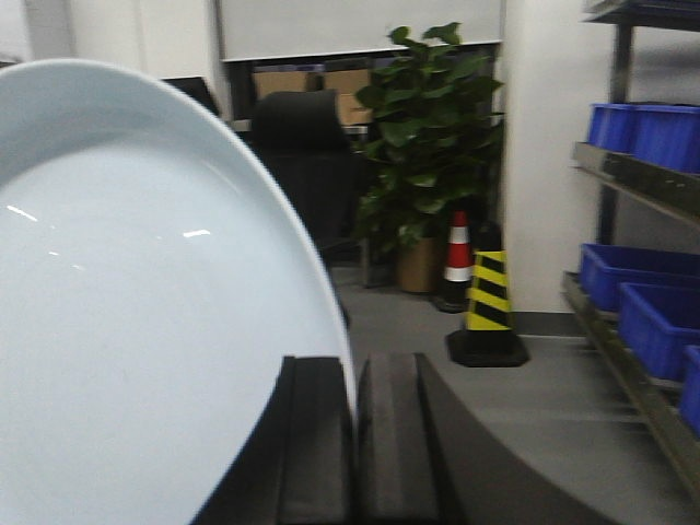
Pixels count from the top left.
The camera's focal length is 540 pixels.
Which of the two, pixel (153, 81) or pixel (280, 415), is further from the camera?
pixel (153, 81)
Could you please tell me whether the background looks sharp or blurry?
Slightly blurry.
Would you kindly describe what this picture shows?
A large, smooth white rounded object fills the left side near dark gripper fingers, with a leafy plant, a black chair, two traffic cones and shelves of blue bins in the room behind.
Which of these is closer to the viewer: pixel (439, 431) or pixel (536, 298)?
pixel (439, 431)
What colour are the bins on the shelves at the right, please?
The bins on the shelves are blue.
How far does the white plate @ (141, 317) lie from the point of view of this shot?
0.169 m
